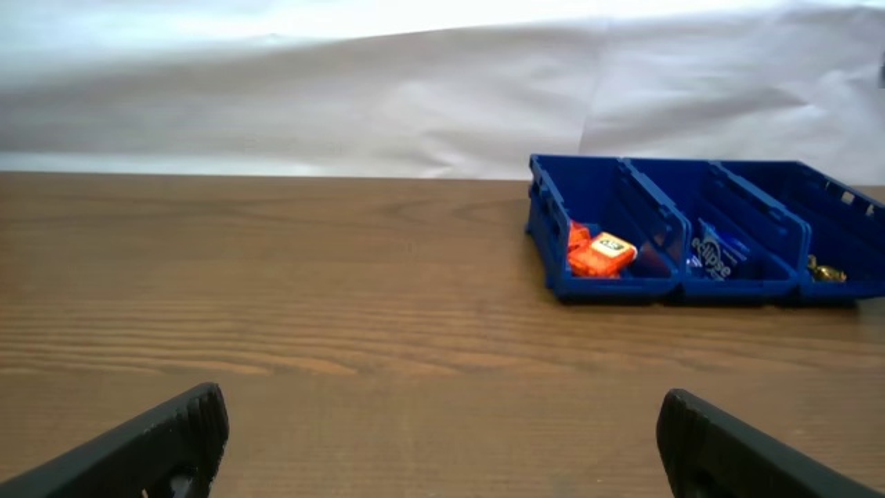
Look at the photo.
[request] Going 40 centimetres along the direction the fingers point: short of the tray at column 607, row 288 still? (Y/N)
[reply] N.
[request] How far should the hand move laterally to line up with the tray at column 607, row 288?
[reply] 13.0 centimetres right.
